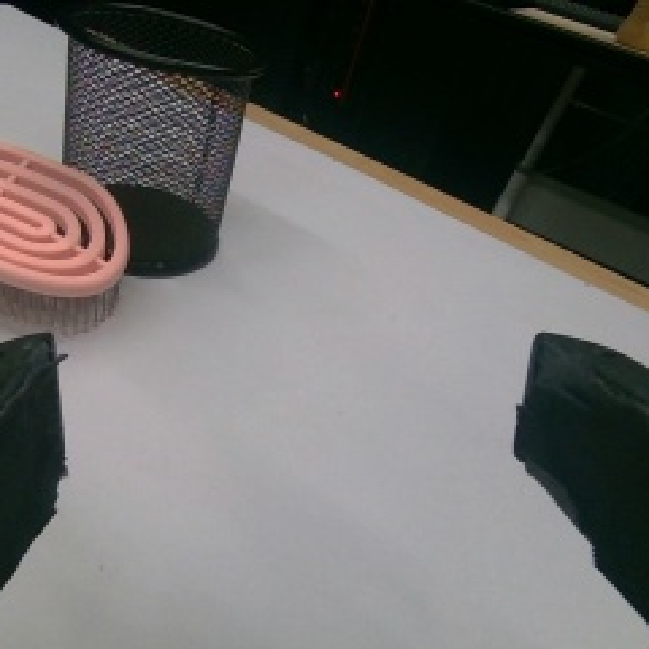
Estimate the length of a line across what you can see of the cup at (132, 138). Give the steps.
Real size: about 7.4 cm
Edges: (65, 123), (234, 162)
Size in pixels = sqrt((234 - 65)^2 + (162 - 123)^2) = 173 px
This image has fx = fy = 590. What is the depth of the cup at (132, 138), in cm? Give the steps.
Distance = focal length * real size / size in pixels = 590 * 7.4 / 173 = 25.2 cm
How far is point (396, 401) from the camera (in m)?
0.248
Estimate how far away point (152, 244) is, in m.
0.271
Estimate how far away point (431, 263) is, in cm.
35.7
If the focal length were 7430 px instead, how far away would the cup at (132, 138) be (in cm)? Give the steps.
Distance = focal length * real size / size in pixels = 7430 * 7.4 / 173 = 317.8 cm
